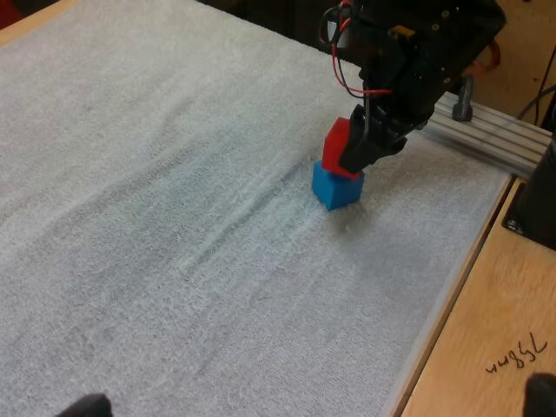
Estimate how far from the lens the spot at pixel 463,256 is. No need to be exact. Use a full sentence.
The estimated depth of the spot at pixel 463,256 from the camera is 22 inches.
Along the viewing direction, how far away is the spot at pixel 70,260? No need to be exact. Use a full sentence.
From where the picture was taken, the spot at pixel 70,260 is about 20 inches away.
What's the z-distance of the spot at pixel 298,156 from the camera? No need to be exact. Use a full sentence.
In this image, the depth of the spot at pixel 298,156 is roughly 25 inches.
What's nearer the camera in this picture, the spot at pixel 336,182 or the spot at pixel 519,63? Use a full sentence.
Checking the spot at pixel 336,182 against the spot at pixel 519,63, the one with less depth is the spot at pixel 336,182.
